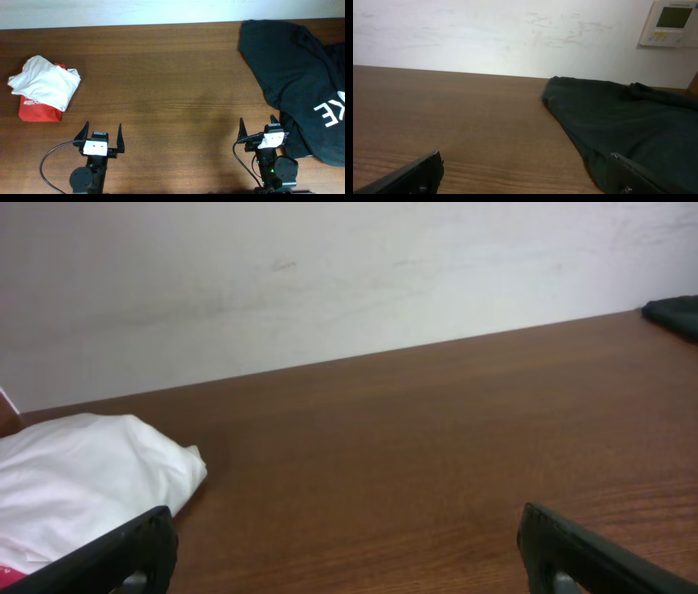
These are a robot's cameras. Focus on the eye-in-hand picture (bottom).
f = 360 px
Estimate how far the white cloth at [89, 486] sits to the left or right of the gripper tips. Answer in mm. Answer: left 222 millimeters
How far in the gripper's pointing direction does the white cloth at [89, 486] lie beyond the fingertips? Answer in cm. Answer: 16.2 centimeters
